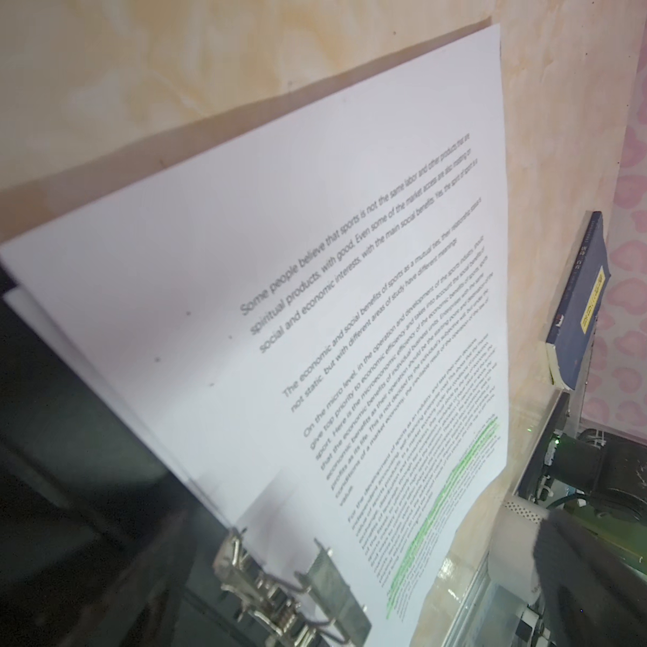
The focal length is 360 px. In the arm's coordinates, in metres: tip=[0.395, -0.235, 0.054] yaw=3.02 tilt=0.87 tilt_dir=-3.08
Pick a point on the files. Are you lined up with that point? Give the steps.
Files: at (308, 308)
Spot straight below the gripper: (265, 460)
Offset right in the image ≈ 0.022 m
Offset up in the image ≈ 0.044 m
Image right, in the arm's axes = (cos(yaw), sin(yaw)) = (cos(3.02), sin(3.02)) = (-0.993, 0.121)
Image up, in the arm's axes = (-sin(yaw), cos(yaw)) = (-0.121, -0.993)
Move = offset right × image right + offset up × image up = 0.022 × (-0.993, 0.121) + 0.044 × (-0.121, -0.993) = (-0.027, -0.041) m
Goal = tip + move = (0.395, -0.235) + (-0.027, -0.041) = (0.368, -0.276) m
Distance to move = √((-0.027)² + (-0.041)²) = 0.049 m
Lined up (within 0.02 m)? 0.049 ≥ 0.02, so no
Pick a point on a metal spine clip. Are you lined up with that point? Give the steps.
Metal spine clip: at (287, 593)
Spot straight below the gripper: (265, 460)
Offset right in the image ≈ 0.004 m
Offset up in the image ≈ -0.061 m
Image right, in the arm's axes = (cos(yaw), sin(yaw)) = (cos(3.02), sin(3.02)) = (-0.993, 0.121)
Image up, in the arm's axes = (-sin(yaw), cos(yaw)) = (-0.121, -0.993)
Move = offset right × image right + offset up × image up = 0.004 × (-0.993, 0.121) + (-0.061) × (-0.121, -0.993) = (0.003, 0.061) m
Goal = tip + move = (0.395, -0.235) + (0.003, 0.061) = (0.398, -0.174) m
Distance to move = √(0.003² + 0.061²) = 0.061 m
Lined up (within 0.02 m)? 0.061 ≥ 0.02, so no
